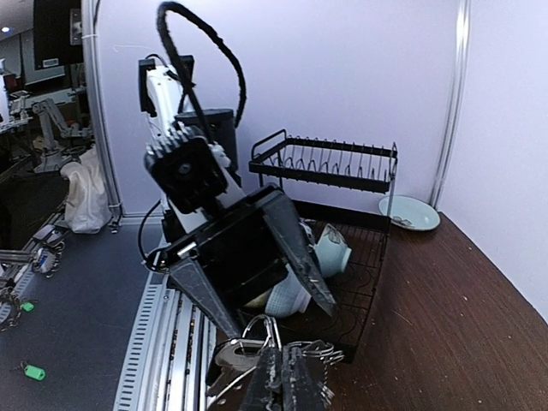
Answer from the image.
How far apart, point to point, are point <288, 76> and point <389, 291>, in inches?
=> ~22 in
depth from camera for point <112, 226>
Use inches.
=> ~29 in
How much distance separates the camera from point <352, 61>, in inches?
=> ~27 in
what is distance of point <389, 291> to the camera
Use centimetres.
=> ~56 cm
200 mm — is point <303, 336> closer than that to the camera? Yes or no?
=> No
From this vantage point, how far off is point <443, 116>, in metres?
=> ~0.79 m
